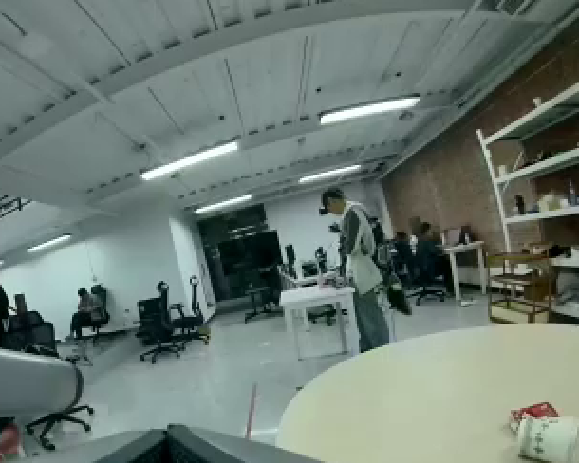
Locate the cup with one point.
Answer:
[547,437]

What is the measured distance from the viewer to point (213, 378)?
8.972ft

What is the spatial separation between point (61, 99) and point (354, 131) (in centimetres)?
461.5

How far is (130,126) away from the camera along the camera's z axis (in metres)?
2.868

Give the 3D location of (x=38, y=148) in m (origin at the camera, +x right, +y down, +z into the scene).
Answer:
(-2.559, -1.082, 2.366)

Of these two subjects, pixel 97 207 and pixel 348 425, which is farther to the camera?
pixel 97 207

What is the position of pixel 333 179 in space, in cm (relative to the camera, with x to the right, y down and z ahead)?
(93.5, -110.3, 658.4)

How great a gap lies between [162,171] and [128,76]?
1370 mm

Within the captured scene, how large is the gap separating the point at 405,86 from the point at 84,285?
6.122 meters

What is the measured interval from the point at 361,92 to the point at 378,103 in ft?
1.849

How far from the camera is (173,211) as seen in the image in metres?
5.192

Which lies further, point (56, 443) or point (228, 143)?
point (228, 143)

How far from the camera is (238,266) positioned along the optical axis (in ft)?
19.380

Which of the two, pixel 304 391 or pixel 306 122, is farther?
pixel 306 122

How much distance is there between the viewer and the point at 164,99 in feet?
9.004

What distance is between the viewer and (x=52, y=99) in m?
1.928

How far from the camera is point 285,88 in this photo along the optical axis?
11.123 feet

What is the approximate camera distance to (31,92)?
1.717m
